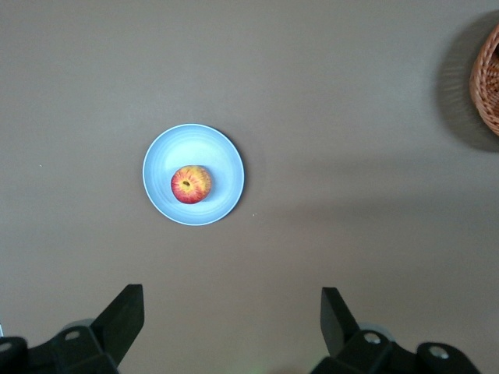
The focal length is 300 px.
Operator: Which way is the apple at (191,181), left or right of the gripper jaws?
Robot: Left
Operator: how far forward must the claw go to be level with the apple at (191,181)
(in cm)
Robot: 38.9 centimetres
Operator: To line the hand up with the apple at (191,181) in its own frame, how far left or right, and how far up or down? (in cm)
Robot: 10.0 centimetres left, 4.5 centimetres up
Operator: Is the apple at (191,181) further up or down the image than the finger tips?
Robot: Up
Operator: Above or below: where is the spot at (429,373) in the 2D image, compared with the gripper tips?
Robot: Below
